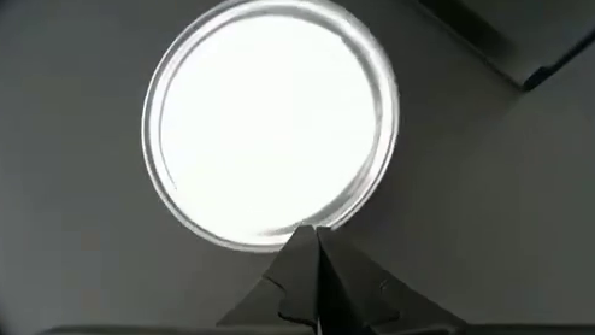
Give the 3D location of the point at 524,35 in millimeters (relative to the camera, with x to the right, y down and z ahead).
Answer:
(84, -49, 150)

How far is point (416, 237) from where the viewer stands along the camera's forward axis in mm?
146

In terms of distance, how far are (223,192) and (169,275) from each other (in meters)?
0.057

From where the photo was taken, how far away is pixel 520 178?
0.473 ft

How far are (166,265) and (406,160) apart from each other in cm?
10.5

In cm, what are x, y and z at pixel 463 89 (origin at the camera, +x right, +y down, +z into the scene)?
(6.2, -2.9, 15.1)

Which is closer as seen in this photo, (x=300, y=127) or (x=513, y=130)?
(x=300, y=127)

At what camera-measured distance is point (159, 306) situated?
0.513ft

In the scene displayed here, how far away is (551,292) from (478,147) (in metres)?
0.056

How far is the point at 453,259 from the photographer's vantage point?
0.143m

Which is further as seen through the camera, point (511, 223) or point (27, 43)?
point (27, 43)

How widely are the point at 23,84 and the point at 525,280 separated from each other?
0.230m

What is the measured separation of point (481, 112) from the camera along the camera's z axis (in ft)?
0.489

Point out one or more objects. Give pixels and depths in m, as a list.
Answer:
- silvery-lidded tin (271, 119): 0.125 m

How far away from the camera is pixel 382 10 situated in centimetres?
16.0

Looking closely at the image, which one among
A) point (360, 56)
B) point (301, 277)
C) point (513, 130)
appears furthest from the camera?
point (513, 130)

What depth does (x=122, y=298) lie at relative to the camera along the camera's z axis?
0.522 feet

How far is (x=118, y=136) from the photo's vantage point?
0.169 metres
